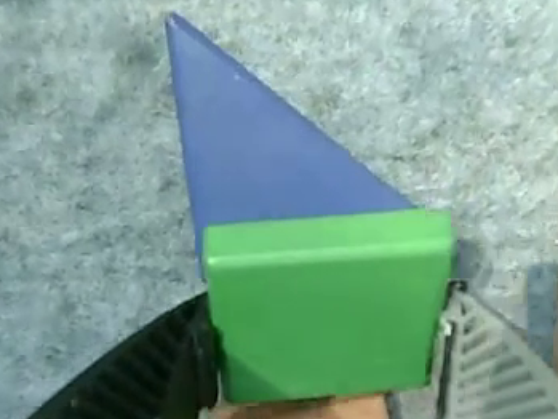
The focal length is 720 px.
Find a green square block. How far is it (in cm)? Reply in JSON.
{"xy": [326, 304], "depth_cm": 11.9}
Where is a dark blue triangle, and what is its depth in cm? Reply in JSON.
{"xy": [259, 162], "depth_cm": 12.4}
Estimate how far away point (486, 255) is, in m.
0.136
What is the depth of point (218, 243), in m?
0.116
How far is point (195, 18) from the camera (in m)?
0.127
